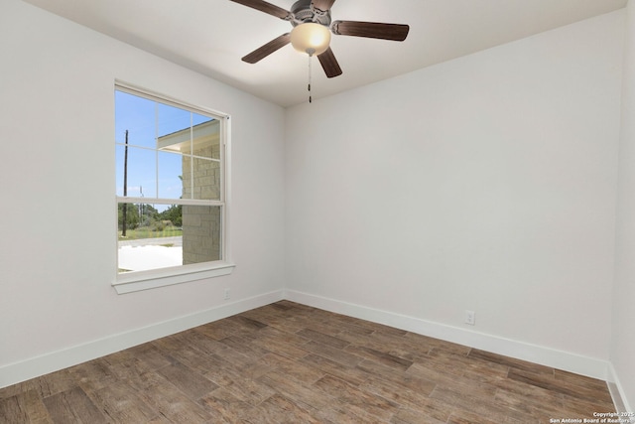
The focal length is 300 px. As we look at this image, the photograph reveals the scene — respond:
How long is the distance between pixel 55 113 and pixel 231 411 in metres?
2.50

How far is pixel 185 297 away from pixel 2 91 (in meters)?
2.17

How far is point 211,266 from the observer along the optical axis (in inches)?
134

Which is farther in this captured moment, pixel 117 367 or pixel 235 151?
pixel 235 151

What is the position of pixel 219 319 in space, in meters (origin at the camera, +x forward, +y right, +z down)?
(3.39, -1.11, 1.22)

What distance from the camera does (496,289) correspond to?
261 centimetres

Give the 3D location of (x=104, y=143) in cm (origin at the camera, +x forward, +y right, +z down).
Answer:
(253, -181, -58)

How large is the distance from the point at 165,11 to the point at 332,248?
2.81 m

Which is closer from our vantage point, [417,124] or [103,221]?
[103,221]

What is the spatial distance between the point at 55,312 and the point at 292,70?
2.93 metres

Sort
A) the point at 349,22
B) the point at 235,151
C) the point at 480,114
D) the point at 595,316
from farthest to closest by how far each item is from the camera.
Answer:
the point at 235,151 > the point at 480,114 > the point at 595,316 > the point at 349,22

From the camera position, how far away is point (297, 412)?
1838 millimetres

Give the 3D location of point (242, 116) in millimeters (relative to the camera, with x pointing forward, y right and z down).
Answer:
(3666, -921, -1171)

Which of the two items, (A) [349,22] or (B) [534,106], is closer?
(A) [349,22]

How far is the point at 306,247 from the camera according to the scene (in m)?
4.02

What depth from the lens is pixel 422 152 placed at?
303 centimetres

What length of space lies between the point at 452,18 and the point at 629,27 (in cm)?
112

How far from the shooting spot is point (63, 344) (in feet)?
7.55

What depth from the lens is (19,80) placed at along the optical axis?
2.12 meters

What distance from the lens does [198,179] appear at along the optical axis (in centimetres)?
334

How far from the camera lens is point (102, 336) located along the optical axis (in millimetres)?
2508

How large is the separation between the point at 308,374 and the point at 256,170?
2.48 m

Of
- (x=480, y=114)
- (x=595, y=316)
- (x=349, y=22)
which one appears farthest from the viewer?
(x=480, y=114)
